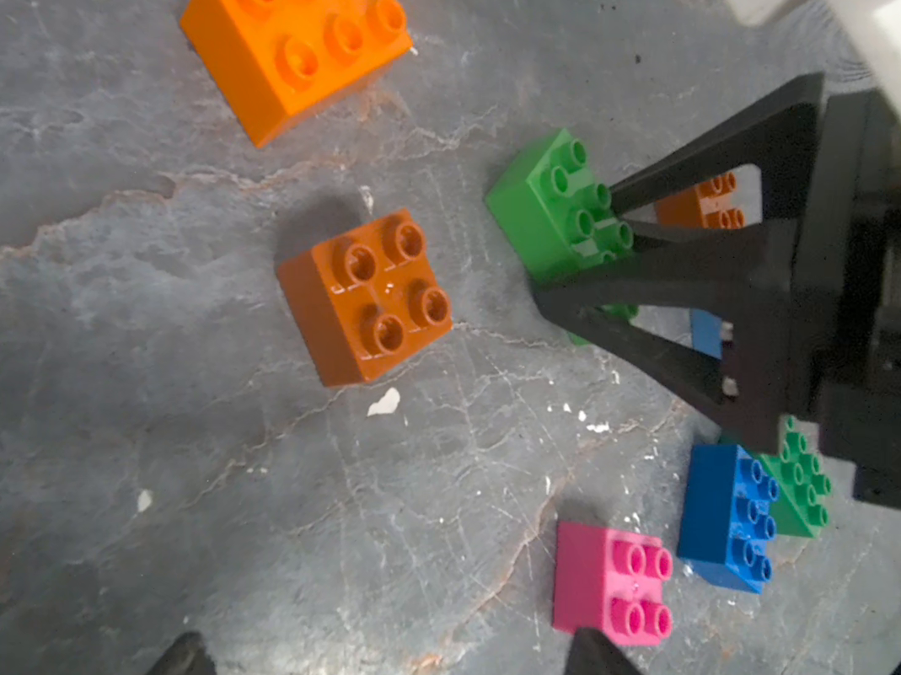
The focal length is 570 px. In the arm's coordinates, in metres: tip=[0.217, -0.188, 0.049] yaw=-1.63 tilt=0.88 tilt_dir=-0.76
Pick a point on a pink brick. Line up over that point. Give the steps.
Pink brick: at (614, 582)
Going straight down, the gripper lands at: (271, 593)
Offset right in the image ≈ 0.105 m
Offset up in the image ≈ -0.010 m
Image right, in the arm's axes = (cos(yaw), sin(yaw)) = (cos(-1.63), sin(-1.63)) = (-0.059, -0.998)
Image up, in the arm's axes = (-sin(yaw), cos(yaw)) = (0.998, -0.059)
Move = offset right · image right + offset up · image up = 0.105 · (-0.059, -0.998) + (-0.010) · (0.998, -0.059) = (-0.016, -0.104) m
Goal = tip + move = (0.217, -0.188) + (-0.016, -0.104) = (0.201, -0.292) m
Distance to move = √((-0.016)² + (-0.104)²) = 0.105 m
Lined up before the move (within 0.02 m)? 0.105 ≥ 0.02, so no
